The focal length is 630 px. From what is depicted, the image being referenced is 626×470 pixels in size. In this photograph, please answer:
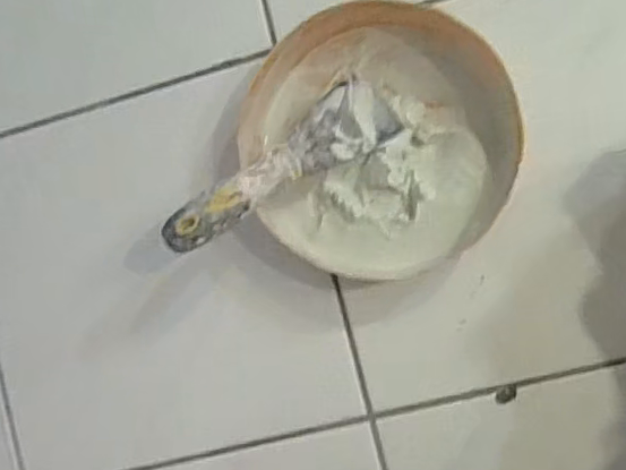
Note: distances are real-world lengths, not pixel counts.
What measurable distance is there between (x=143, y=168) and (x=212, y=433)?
0.22 metres

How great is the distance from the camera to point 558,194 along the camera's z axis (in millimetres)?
458

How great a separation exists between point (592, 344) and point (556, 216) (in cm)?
9.8

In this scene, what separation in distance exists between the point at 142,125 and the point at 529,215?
309 mm

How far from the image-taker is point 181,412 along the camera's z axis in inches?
20.59

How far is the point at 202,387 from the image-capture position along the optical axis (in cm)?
52.3

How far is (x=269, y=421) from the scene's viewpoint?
51.0 cm

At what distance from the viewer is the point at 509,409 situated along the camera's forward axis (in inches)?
18.57

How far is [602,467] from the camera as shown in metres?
0.46

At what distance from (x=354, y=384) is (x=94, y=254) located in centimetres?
23.7

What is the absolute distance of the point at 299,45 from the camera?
471 mm

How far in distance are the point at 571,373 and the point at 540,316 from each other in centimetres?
4.7

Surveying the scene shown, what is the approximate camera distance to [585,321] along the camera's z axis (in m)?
0.46

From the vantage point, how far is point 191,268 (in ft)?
1.70

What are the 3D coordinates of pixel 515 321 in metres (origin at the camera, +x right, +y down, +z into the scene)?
(0.153, 0.065, 0.471)

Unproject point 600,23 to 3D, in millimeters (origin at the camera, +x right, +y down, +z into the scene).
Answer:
(215, -158, 461)

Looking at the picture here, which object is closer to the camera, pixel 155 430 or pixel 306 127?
pixel 306 127

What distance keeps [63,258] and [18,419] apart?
5.54 inches

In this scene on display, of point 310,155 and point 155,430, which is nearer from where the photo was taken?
point 310,155

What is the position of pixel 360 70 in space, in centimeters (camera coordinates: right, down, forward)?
(3.7, -12.7, 48.9)

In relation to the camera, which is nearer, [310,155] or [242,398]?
[310,155]
